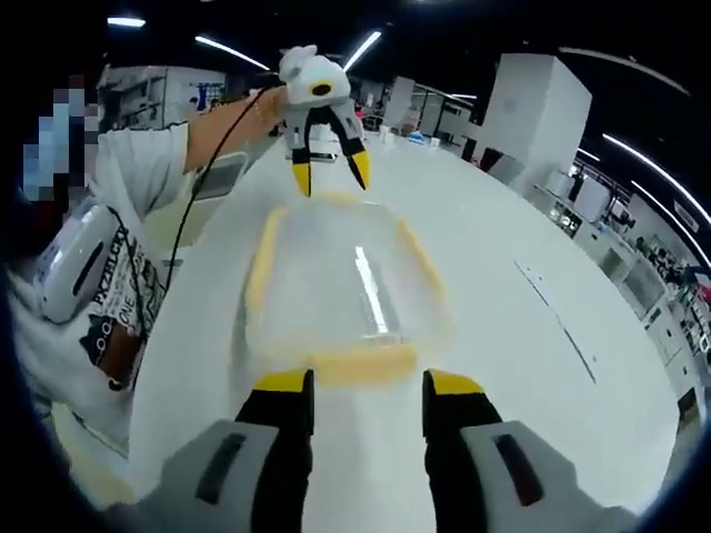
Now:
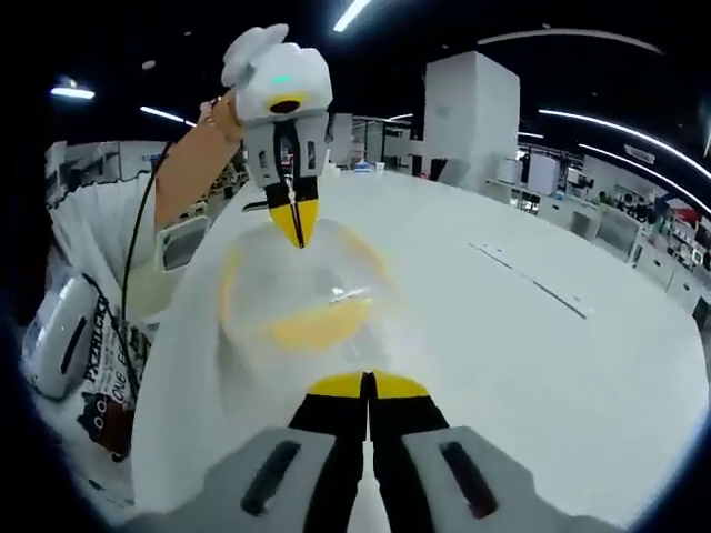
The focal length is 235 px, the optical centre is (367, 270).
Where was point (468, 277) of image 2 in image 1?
[505, 303]
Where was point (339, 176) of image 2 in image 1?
[392, 142]
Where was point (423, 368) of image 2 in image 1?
hidden
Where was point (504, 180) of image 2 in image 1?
[552, 191]
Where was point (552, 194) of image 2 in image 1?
[594, 223]
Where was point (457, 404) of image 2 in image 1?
hidden
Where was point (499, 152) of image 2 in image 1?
[555, 163]
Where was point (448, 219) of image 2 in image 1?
[496, 224]
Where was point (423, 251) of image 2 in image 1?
[469, 259]
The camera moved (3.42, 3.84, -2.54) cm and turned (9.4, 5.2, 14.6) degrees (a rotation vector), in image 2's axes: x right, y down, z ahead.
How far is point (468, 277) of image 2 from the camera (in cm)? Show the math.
Match in image 1: (505, 303)
Lens distortion: too large to triangulate
Depth by eye ≈ 33.6 cm
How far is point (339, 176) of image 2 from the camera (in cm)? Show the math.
Match in image 1: (392, 142)
Lens distortion: too large to triangulate
Depth by eye ≈ 134.4 cm
